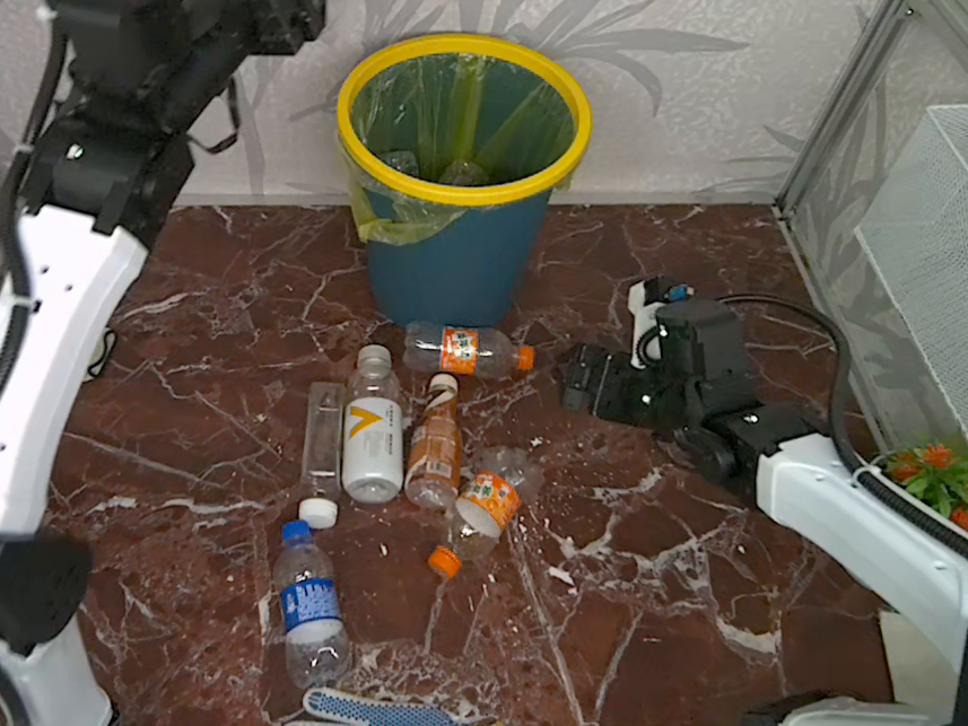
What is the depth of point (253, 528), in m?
0.92
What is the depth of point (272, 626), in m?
0.85
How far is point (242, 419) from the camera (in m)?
1.01
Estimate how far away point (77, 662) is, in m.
0.60
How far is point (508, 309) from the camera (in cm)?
112.1
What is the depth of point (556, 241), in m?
1.20
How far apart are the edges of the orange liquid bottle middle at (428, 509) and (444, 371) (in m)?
0.17
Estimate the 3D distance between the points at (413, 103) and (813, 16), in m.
0.53
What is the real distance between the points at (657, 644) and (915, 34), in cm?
79.2
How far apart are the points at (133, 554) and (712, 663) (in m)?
0.60
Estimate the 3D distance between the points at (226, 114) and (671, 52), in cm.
71.7
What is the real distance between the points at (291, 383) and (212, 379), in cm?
10.1
